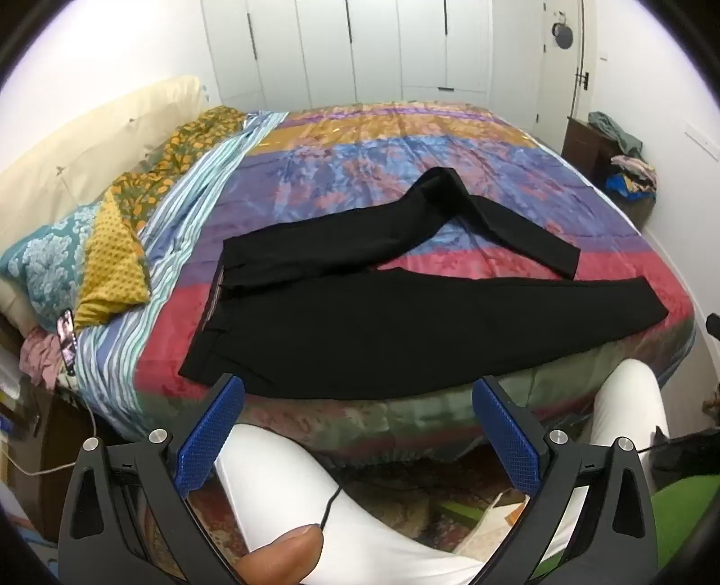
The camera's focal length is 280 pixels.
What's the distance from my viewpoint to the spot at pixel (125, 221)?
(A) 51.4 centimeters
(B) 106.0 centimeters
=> A
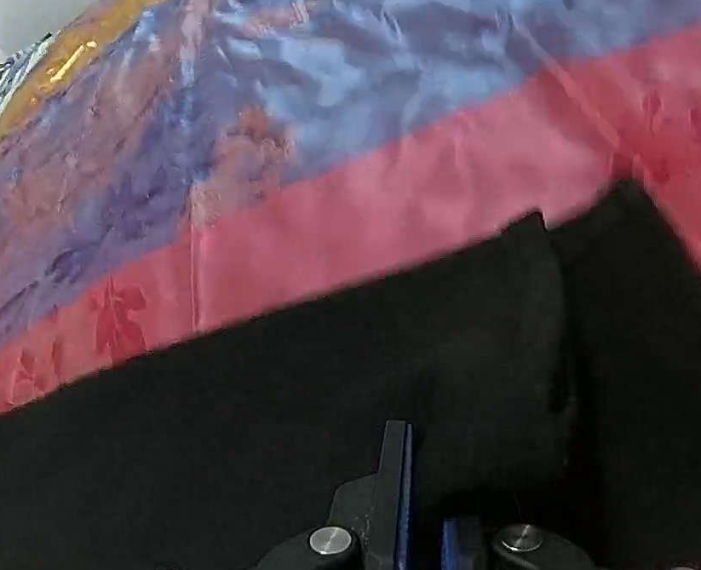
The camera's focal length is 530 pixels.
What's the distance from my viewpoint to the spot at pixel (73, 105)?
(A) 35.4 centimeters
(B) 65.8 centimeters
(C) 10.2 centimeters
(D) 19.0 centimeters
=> B
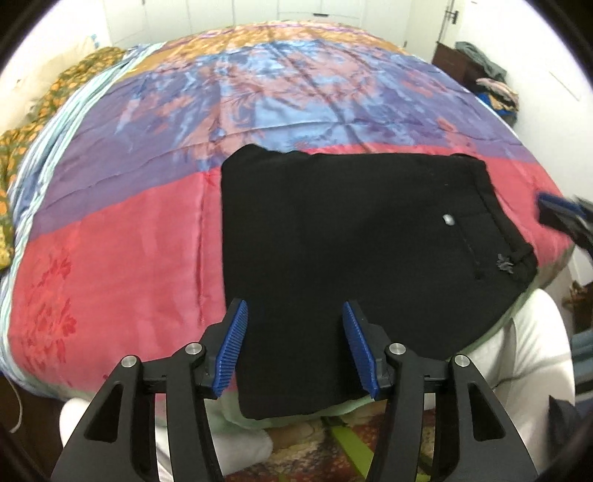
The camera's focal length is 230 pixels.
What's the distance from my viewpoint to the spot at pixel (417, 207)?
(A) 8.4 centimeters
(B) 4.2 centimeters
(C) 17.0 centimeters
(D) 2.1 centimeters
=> C
